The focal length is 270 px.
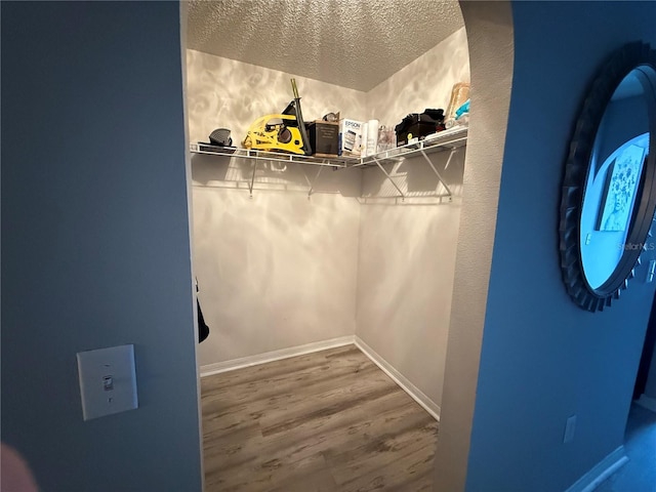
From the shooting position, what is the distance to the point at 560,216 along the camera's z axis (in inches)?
37.6

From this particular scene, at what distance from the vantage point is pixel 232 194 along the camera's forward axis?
2.17 metres

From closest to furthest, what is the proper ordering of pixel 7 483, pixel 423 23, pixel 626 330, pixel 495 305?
1. pixel 7 483
2. pixel 495 305
3. pixel 626 330
4. pixel 423 23

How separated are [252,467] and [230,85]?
99.2 inches

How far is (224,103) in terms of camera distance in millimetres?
2062

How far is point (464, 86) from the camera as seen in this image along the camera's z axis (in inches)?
58.6

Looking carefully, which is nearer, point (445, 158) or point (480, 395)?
point (480, 395)

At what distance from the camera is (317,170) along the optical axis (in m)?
2.41

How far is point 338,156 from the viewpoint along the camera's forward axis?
206cm

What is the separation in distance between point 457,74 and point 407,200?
837 millimetres

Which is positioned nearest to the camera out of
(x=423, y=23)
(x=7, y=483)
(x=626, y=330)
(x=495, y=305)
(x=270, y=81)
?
(x=7, y=483)

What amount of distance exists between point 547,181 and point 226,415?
2.19m

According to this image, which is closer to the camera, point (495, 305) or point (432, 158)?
point (495, 305)

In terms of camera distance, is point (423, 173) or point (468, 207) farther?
point (423, 173)

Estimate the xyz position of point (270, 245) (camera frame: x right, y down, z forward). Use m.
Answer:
(-0.50, 0.00, 2.35)

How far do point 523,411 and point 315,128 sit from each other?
196cm

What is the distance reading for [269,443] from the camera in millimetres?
1646

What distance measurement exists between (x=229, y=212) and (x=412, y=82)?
1.71m

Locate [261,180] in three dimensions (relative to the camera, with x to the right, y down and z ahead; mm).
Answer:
(-545, -537, 2244)

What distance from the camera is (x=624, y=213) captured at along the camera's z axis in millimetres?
1202

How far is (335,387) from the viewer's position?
2145mm

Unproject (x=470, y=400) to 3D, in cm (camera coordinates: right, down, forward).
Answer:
(49, 53, 93)

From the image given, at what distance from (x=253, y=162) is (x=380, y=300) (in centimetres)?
159
